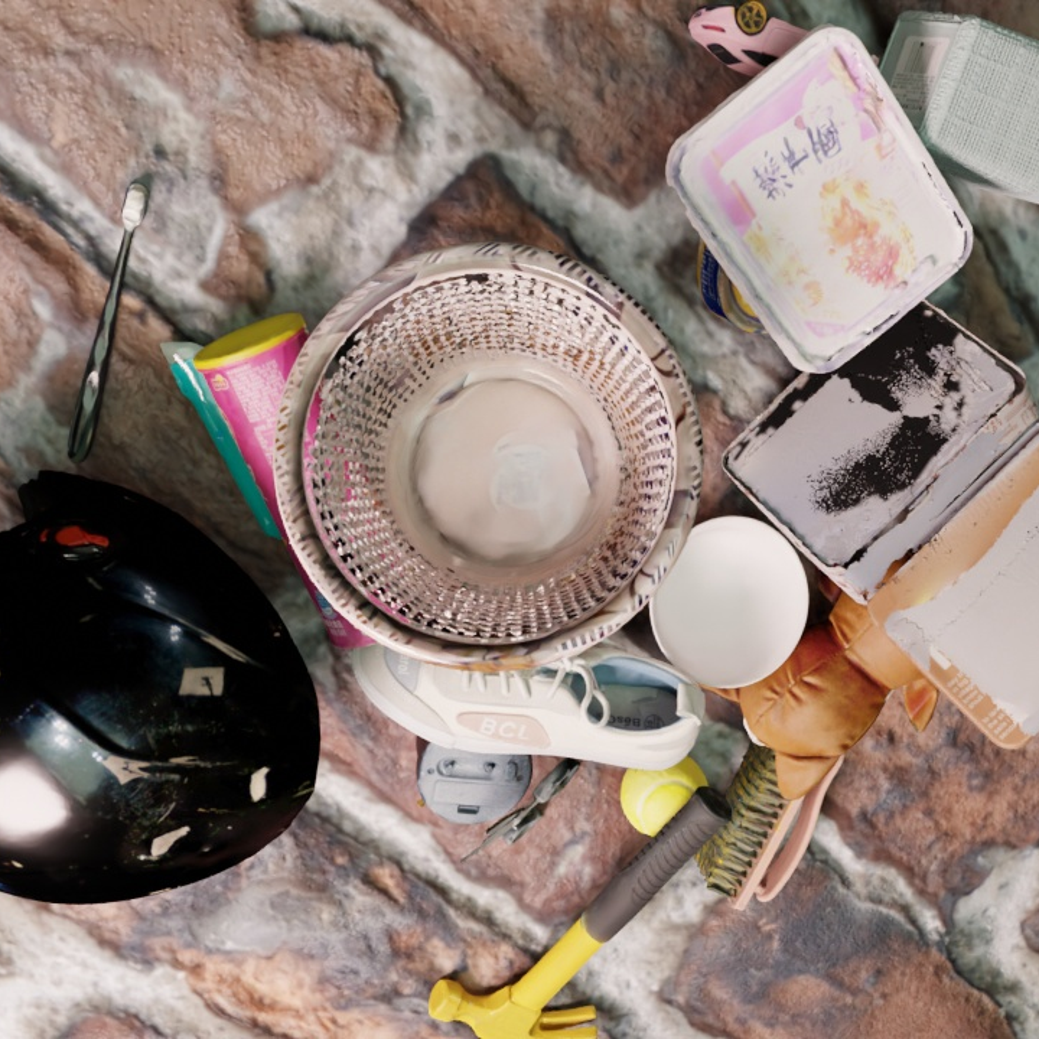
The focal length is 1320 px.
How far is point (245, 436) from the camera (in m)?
0.81
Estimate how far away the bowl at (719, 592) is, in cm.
93.1
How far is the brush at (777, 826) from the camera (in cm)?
101.5
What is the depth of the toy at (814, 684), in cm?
95.5
